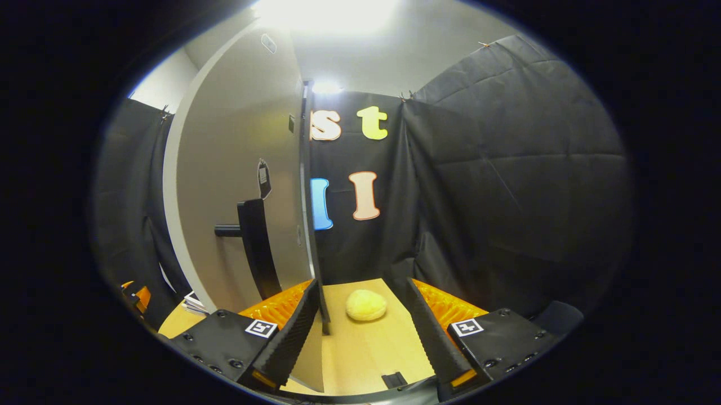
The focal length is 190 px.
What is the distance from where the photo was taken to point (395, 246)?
1.082 meters

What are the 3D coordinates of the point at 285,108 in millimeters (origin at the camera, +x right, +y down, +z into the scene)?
(-141, -208, 266)

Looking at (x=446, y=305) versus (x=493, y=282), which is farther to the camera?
(x=493, y=282)

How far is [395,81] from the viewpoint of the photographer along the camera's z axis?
3.478ft

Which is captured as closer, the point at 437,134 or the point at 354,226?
the point at 437,134

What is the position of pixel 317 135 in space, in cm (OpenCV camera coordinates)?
(-24.1, -44.9, 90.1)

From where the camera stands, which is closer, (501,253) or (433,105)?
(501,253)

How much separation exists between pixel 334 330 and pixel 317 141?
3.376 ft

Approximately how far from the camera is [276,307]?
0.091m

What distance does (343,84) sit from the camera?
0.960 metres

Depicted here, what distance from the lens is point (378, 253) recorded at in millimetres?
1064

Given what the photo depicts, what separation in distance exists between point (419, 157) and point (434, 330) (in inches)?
40.35

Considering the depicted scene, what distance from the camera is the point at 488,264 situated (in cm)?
57.5

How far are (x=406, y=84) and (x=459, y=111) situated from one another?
0.806 metres

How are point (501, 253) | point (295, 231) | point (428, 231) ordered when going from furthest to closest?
1. point (428, 231)
2. point (501, 253)
3. point (295, 231)

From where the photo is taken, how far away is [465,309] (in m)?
0.081

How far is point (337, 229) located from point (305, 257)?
0.594 m

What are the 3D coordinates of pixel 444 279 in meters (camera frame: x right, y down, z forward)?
(0.477, 0.477, 0.871)

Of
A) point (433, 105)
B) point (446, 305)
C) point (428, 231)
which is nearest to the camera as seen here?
point (446, 305)

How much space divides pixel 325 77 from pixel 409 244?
1.417 metres

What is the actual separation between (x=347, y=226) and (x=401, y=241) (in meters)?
0.366

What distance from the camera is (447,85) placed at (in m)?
0.593

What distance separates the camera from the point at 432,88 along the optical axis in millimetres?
708
